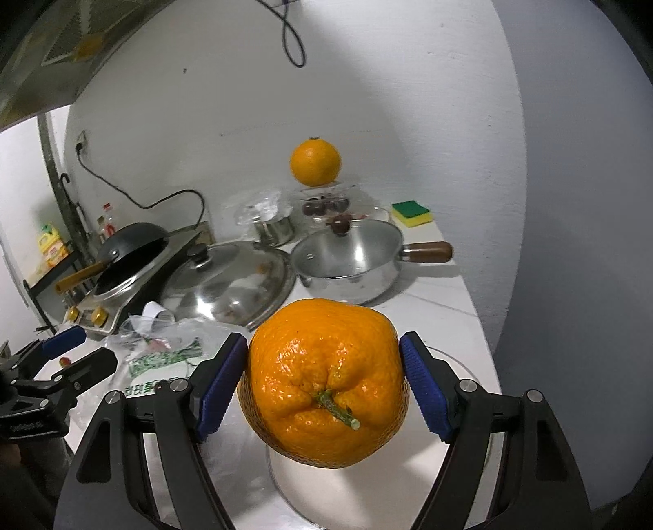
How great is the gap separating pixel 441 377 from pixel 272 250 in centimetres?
43.3

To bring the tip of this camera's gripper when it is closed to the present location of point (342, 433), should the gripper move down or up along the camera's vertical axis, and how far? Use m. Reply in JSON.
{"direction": "down", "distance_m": 0.026}

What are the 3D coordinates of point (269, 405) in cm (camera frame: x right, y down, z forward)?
(-2.0, 5.2, 8.3)

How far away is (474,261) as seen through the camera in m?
0.614

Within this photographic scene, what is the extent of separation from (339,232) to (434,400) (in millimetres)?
282

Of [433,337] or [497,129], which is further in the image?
[497,129]

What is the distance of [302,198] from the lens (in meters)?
0.478

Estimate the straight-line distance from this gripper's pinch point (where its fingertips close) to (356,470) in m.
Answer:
0.134

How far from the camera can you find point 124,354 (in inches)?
12.15

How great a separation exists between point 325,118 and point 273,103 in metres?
0.131

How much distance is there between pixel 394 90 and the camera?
1.416 feet

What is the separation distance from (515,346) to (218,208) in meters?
0.833

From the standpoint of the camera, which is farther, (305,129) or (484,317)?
(484,317)

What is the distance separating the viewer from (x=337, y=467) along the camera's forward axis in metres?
0.087

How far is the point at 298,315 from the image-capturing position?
0.106m

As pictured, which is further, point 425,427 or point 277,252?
point 277,252

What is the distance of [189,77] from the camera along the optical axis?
0.460m

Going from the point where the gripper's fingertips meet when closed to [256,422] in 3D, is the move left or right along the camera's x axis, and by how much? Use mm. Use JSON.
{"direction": "left", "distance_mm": 29}

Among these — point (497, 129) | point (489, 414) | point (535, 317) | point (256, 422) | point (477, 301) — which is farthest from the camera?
point (477, 301)

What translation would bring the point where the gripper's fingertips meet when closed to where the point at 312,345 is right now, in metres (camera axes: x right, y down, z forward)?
(-0.005, -0.007, -0.038)

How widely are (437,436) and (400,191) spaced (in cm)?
52.0

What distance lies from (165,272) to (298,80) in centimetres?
52.7

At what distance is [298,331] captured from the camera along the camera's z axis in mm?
97

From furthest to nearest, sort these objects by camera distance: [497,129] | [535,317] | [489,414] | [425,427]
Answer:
[497,129], [535,317], [425,427], [489,414]

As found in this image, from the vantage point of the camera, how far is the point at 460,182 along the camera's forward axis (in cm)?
51.1

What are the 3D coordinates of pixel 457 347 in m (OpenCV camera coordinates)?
(0.149, 0.089, 0.240)

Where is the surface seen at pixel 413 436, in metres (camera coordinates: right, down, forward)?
(0.076, 0.142, 0.167)
